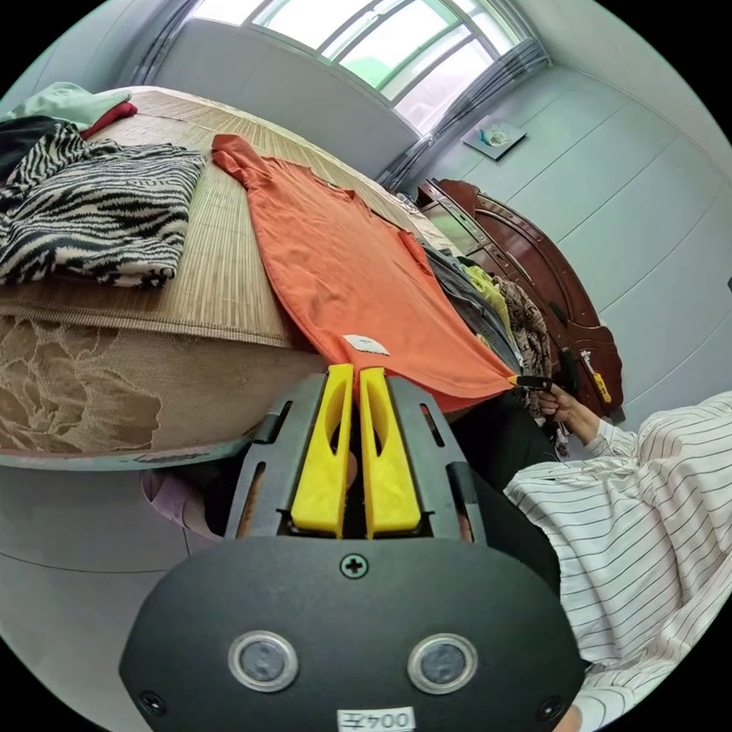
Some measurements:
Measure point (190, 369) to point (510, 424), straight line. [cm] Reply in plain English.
Close to 68.2 cm.

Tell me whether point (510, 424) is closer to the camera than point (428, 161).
Yes

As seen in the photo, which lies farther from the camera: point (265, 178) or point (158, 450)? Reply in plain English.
Point (265, 178) sits farther back.

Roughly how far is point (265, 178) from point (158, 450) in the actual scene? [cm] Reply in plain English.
Somewhere around 52.0 cm.

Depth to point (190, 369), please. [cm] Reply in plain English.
I'd estimate 18.7 cm.

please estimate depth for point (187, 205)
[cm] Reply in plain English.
Estimated at 21.6 cm.

